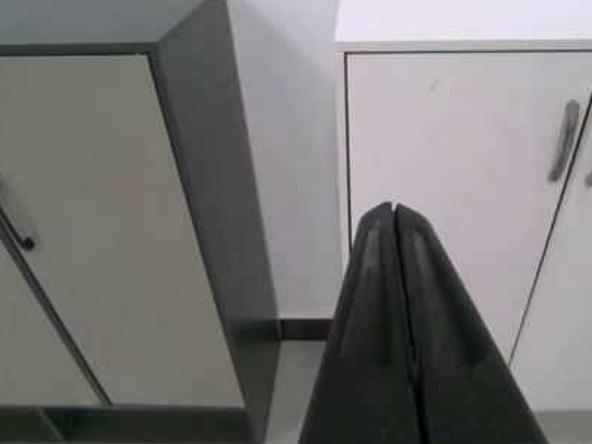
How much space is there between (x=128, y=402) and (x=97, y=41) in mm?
669

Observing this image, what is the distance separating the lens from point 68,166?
62.0cm

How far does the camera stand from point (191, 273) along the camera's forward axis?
0.713 metres

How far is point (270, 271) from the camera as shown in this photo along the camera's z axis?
43.61 inches

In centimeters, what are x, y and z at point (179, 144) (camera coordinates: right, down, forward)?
(-13.5, -9.0, 58.9)

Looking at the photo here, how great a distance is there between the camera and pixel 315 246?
1.049 m

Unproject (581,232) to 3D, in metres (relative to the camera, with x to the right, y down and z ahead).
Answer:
(0.388, 0.013, 0.611)

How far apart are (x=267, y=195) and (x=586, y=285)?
1.972ft

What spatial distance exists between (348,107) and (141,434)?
2.848 feet

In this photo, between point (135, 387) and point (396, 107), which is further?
point (135, 387)

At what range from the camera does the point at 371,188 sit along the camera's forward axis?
0.588 m

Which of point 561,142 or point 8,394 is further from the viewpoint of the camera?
point 8,394

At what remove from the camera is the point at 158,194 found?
63.1cm

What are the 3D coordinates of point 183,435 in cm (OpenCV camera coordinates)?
(-23.5, 45.5, 103.4)

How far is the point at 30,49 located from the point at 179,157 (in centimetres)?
18.1

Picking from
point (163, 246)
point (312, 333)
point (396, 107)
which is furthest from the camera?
point (312, 333)

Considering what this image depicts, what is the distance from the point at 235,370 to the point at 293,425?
0.940ft

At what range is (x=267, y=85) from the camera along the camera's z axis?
2.765ft

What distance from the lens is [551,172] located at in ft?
1.791

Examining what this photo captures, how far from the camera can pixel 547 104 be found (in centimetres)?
50.3

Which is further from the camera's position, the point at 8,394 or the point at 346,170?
the point at 8,394

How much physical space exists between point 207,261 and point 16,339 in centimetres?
38.4

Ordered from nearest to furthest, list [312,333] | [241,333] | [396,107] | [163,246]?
[396,107] < [163,246] < [241,333] < [312,333]
